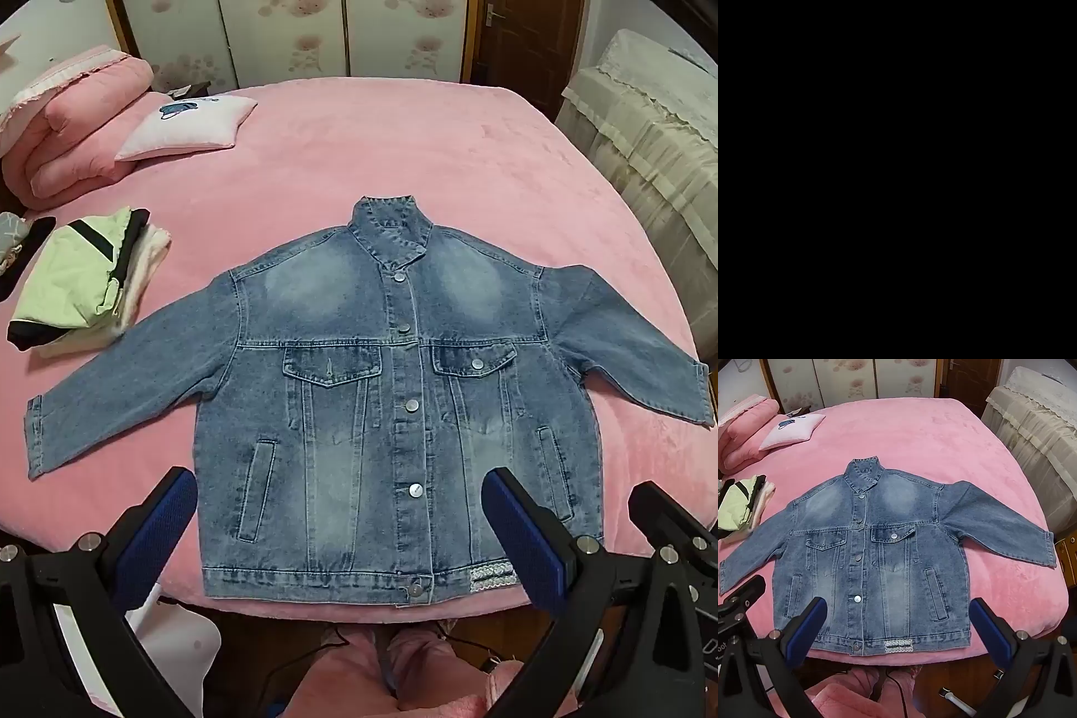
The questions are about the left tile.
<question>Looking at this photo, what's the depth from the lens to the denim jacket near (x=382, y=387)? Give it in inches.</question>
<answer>19 inches</answer>
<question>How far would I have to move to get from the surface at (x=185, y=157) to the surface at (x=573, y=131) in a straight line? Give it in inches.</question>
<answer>80 inches</answer>
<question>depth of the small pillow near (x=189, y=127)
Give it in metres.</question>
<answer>0.77 metres</answer>
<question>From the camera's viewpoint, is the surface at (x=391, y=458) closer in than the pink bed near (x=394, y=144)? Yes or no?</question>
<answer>yes</answer>
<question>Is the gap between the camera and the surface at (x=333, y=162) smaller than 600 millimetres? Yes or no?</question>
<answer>no</answer>
